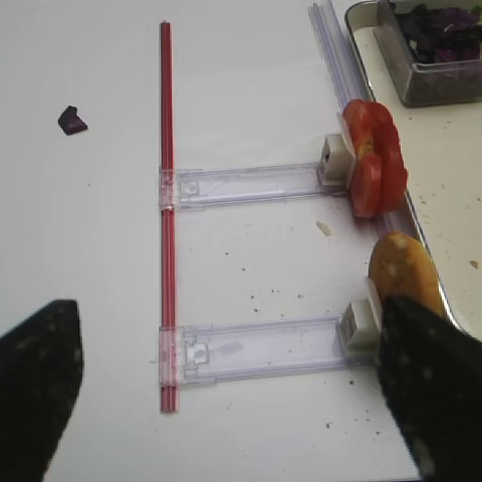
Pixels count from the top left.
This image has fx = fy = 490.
Is the purple scrap at pixel (73,121) still farther away than 21cm along the line the tool tip is pointing?
yes
Operator check: the purple scrap at pixel (73,121) left or right of TCP?
left
